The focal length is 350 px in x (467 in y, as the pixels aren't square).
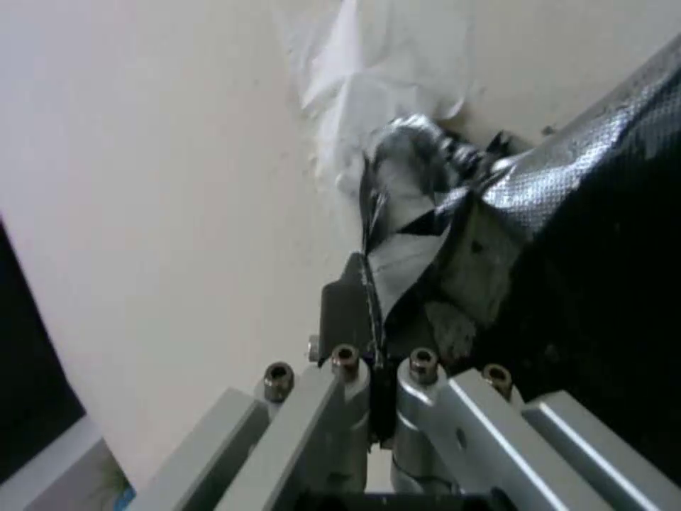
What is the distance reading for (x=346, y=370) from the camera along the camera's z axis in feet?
0.31

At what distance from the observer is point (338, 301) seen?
0.12 m
